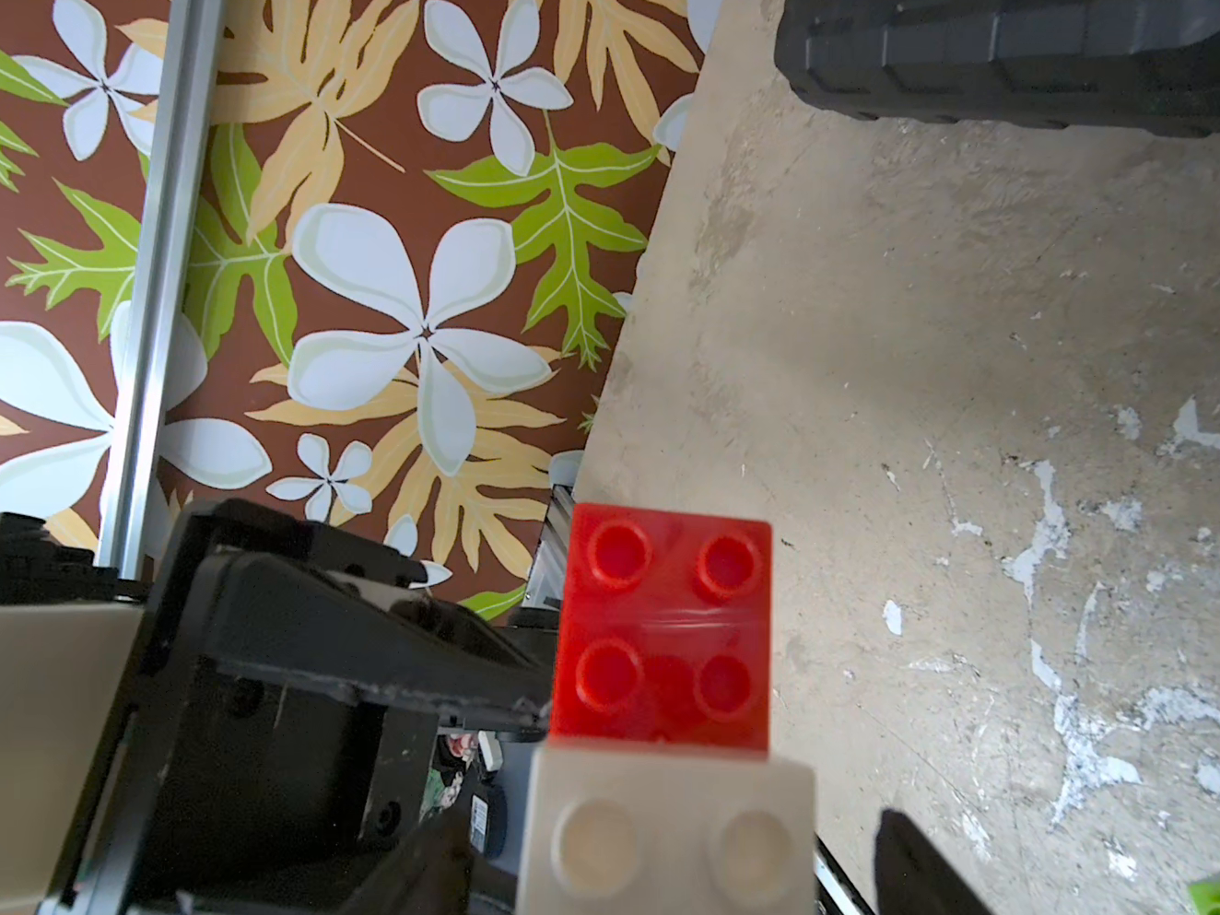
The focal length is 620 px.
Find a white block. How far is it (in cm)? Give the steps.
Location: (665, 901)
Endpoints: (518, 894), (814, 894)
Span in pixels = 814 - 518 = 296 px
Real span ~ 3.1 cm
Distance from the camera = focal length * real span / span in pixels = 620 * 3.1 / 296 = 6.5 cm
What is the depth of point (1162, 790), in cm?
22.8
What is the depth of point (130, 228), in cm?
51.9
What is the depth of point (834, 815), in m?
0.350
